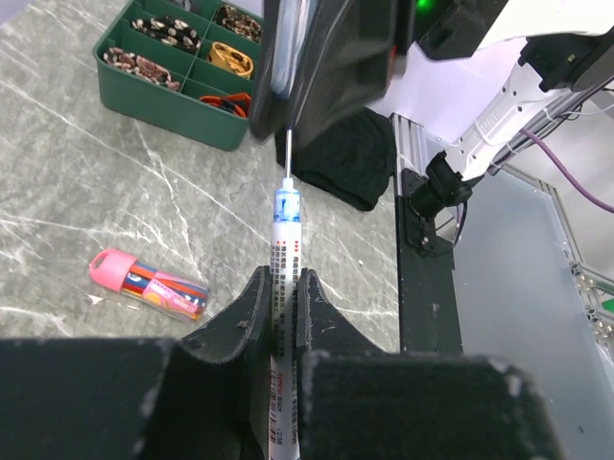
estimated depth of the spot at pixel (250, 80) - 66.3 cm
camera-to-spot at pixel (87, 326) distance - 40.3 cm
depth at the spot at pixel (147, 48) - 58.9 cm
the spot at pixel (366, 103) camera range - 18.9 cm
